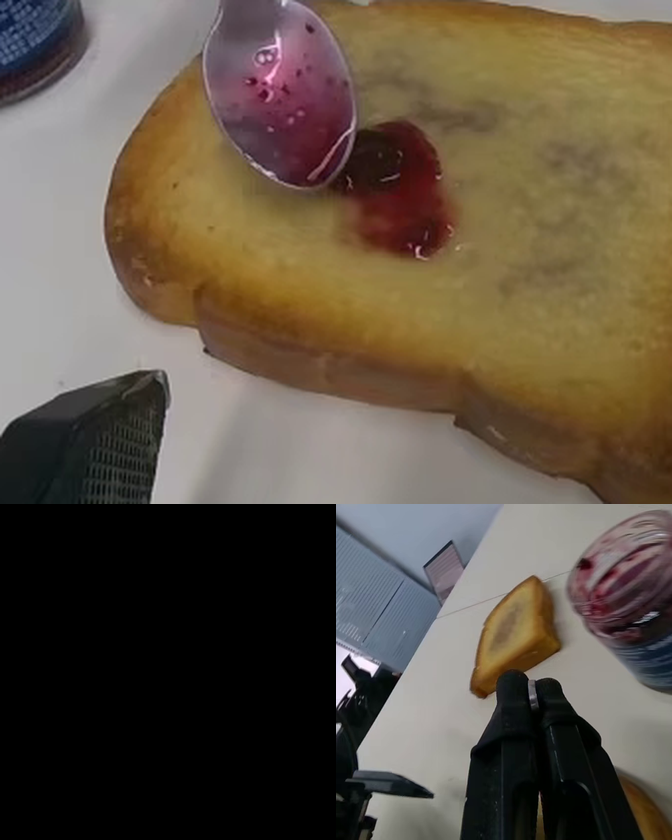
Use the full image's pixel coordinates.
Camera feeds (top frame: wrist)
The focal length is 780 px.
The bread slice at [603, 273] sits 13 centimeters from the camera.
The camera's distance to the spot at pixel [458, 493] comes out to 13 centimeters.
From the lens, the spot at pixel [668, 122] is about 15 centimeters away.
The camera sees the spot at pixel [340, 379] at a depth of 14 centimeters.
